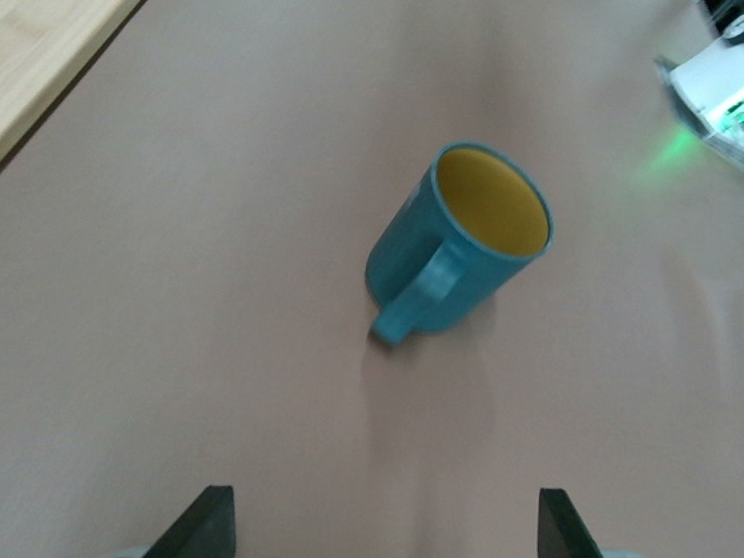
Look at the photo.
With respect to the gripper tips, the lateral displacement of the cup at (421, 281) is 1.0 centimetres right.
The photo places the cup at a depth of 26.0 centimetres.
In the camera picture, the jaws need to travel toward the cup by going up.
